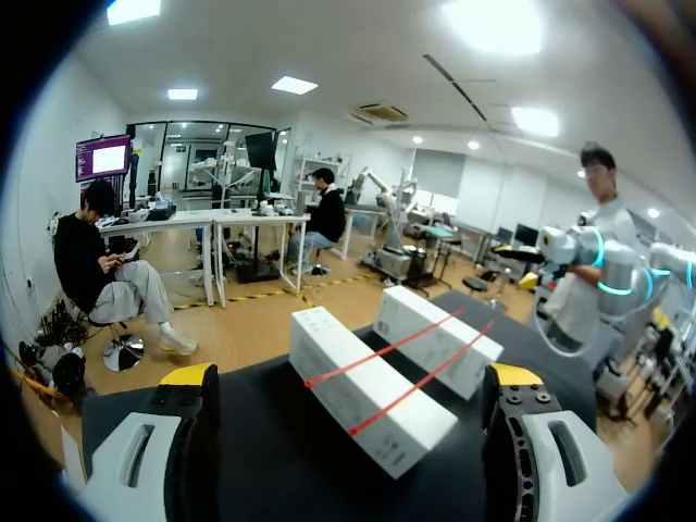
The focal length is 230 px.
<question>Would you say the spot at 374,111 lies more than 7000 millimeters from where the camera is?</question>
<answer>no</answer>
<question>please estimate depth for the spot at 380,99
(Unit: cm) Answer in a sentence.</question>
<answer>The camera sees the spot at 380,99 at a depth of 293.4 centimeters.</answer>
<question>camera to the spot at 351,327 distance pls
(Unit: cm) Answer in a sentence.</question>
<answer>In camera coordinates, the spot at 351,327 has a depth of 183.4 centimeters.</answer>
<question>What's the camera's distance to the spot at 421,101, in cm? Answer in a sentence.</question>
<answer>Along the camera's viewing axis, the spot at 421,101 is 267.7 centimeters out.</answer>
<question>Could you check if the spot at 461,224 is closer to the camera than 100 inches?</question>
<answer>no</answer>
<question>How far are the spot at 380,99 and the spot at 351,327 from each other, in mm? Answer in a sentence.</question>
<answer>The estimated distance from the spot at 351,327 to the spot at 380,99 is 3394 millimeters.</answer>
